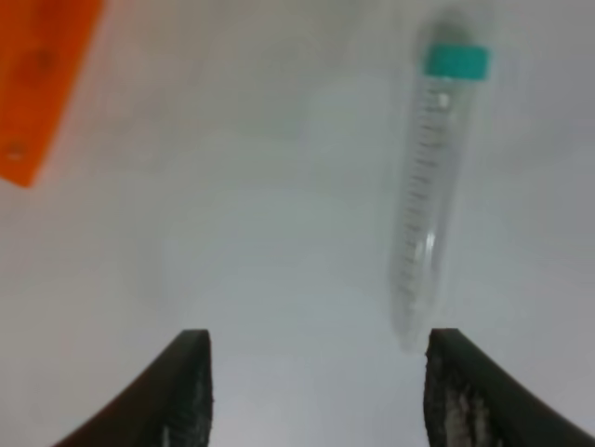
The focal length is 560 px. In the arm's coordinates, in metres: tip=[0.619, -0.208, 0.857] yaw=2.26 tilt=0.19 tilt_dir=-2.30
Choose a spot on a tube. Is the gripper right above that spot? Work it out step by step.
Tube: pixel (429, 196)
Going straight down, the gripper lands at: (304, 240)
Error right in the picture: about 0.049 m
Error up in the picture: about 0.019 m
Picture right, in the arm's axes = (cos(yaw), sin(yaw)) = (cos(2.26), sin(2.26)) = (-0.636, 0.772)
Picture up, in the arm's axes = (-sin(yaw), cos(yaw)) = (-0.772, -0.636)
Move = error right * picture right + error up * picture up = 0.049 * (-0.636, 0.772) + 0.019 * (-0.772, -0.636) = (-0.046, 0.026) m
Target = tip + move = (0.619, -0.208) + (-0.046, 0.026) = (0.573, -0.182) m
Distance to move = sqrt((-0.046)^2 + 0.026^2) = 0.053 m
Lined up (within 0.02 m)? 0.053 >= 0.02, so no
